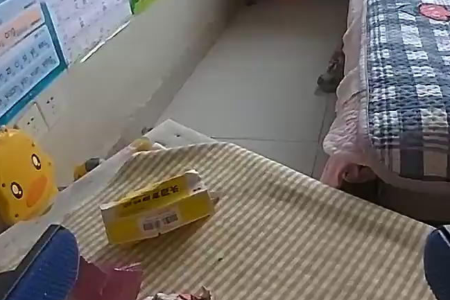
If the robot picked up the yellow box at (x=180, y=200), would it need to carry it left or right to reach the yellow duck toy? Left
Does the yellow box at (x=180, y=200) span less than 20 mm in width? No
The yellow duck toy is staying where it is; to get the yellow box at (x=180, y=200) there, must it go farther from the camera or closer to it? Farther
